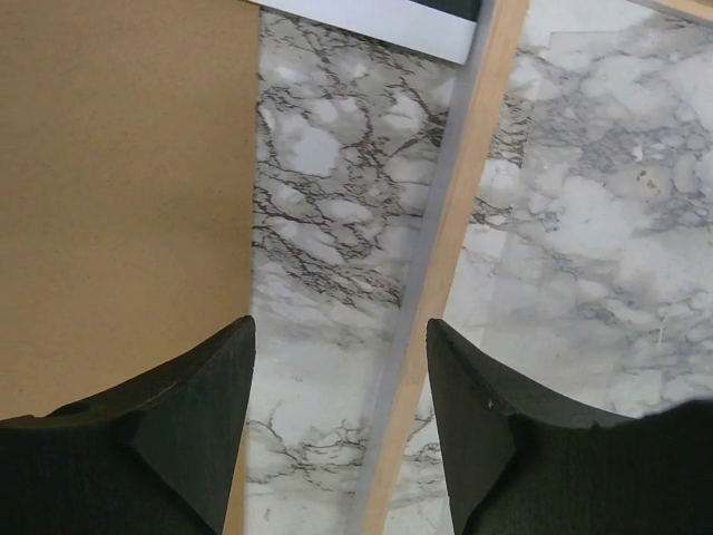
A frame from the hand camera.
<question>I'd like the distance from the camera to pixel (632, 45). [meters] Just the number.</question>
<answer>0.209</answer>
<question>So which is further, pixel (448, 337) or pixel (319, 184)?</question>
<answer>pixel (319, 184)</answer>
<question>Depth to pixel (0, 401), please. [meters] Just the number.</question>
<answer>0.205</answer>
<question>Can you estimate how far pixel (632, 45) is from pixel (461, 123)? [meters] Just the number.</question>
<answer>0.096</answer>
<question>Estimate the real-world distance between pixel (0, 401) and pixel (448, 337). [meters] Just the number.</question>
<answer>0.216</answer>
